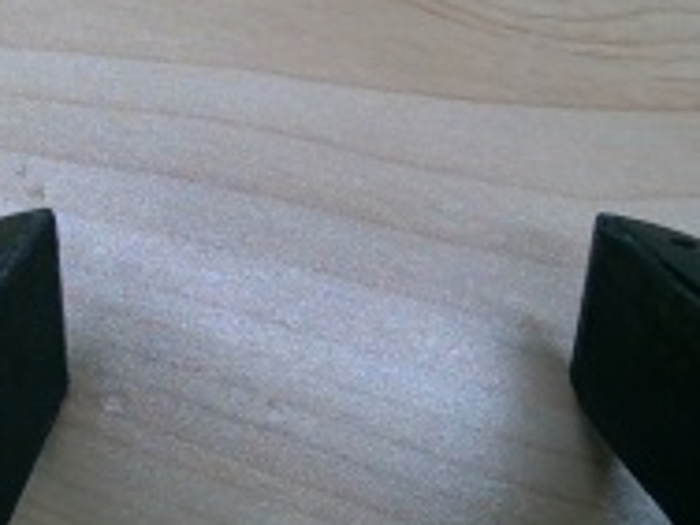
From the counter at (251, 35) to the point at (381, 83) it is 23 millimetres.
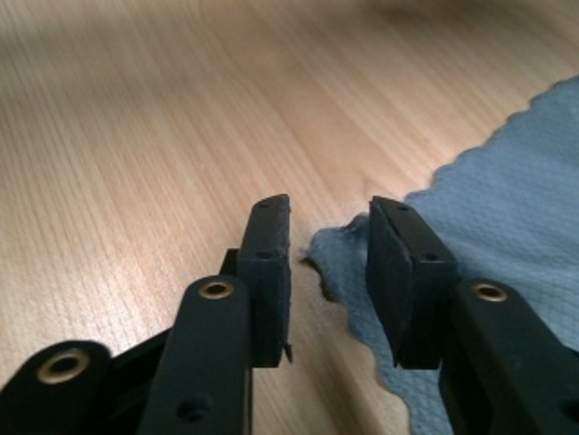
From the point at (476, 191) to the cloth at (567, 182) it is 31 millimetres.
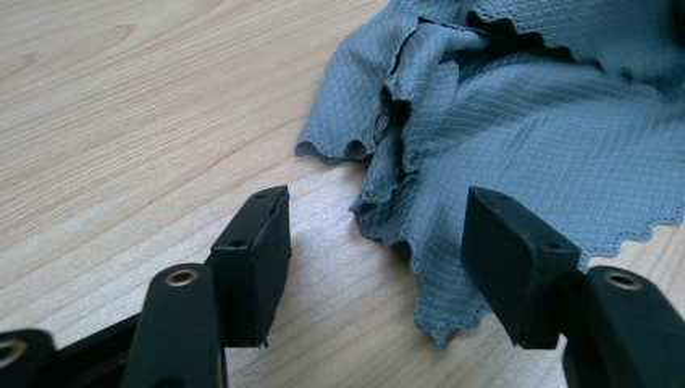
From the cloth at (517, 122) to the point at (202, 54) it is 134 millimetres.
